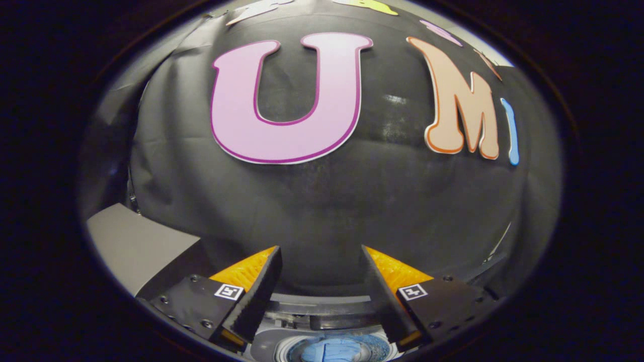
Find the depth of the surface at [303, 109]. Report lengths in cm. That's 23cm.
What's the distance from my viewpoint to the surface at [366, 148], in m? 0.24m, roughly.
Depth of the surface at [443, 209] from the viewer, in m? Around 0.27m.
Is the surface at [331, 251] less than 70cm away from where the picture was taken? yes
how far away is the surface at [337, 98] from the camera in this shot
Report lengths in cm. 22cm, roughly.
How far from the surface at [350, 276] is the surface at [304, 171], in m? It's about 0.29m.
